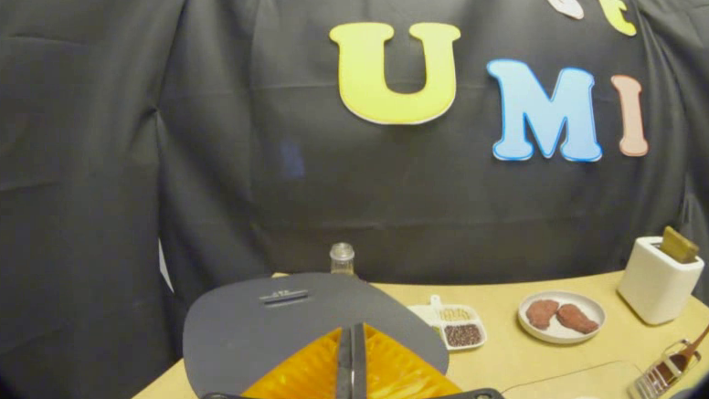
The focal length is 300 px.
Operator: distance from camera to the surface at (506, 342)?
Robot: 16.8 inches
Operator: Estimate how far from the lens the surface at (205, 242) is.
Robot: 31.5 inches
Operator: The surface at (498, 297) or the surface at (323, 97), which one's closer?
Robot: The surface at (498, 297)
Operator: Checking: how far is the surface at (121, 65) from my camera right now?
Robot: 21.0 inches
Operator: What's the as-the-crow-flies distance from the surface at (506, 342) to the surface at (498, 297)?
Robot: 7.0 inches
Operator: How far is the surface at (544, 1) from me, looking through this camera?
Robot: 22.9 inches
